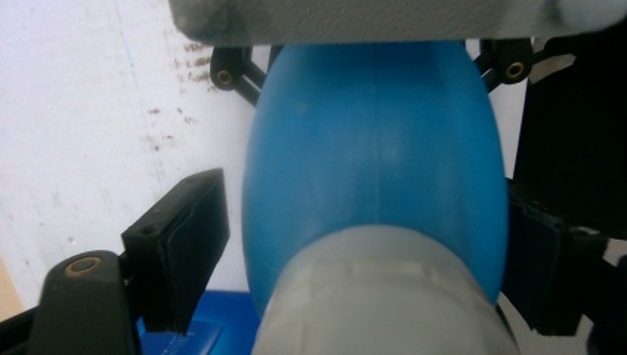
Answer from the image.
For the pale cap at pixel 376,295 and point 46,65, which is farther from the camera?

Point 46,65 sits farther back.

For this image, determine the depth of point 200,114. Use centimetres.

I'd say 26.3 centimetres.

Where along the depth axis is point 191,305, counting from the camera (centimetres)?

Point 191,305 sits about 8.1 centimetres away.

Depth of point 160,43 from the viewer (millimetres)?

Close to 247 millimetres.

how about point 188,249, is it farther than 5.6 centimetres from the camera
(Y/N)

Y.

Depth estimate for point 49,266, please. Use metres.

It's about 0.340 metres away.

